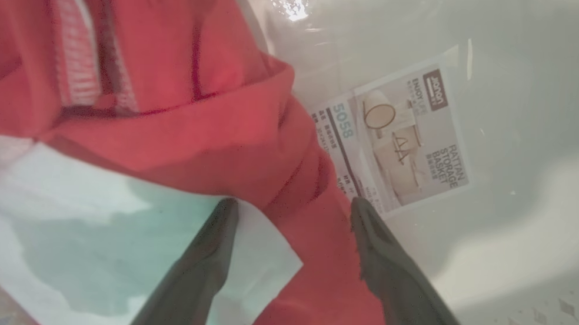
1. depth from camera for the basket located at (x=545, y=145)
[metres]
0.130 meters
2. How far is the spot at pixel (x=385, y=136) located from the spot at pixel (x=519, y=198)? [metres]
0.077 meters
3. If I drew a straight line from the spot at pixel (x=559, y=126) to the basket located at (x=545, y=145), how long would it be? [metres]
0.010 meters
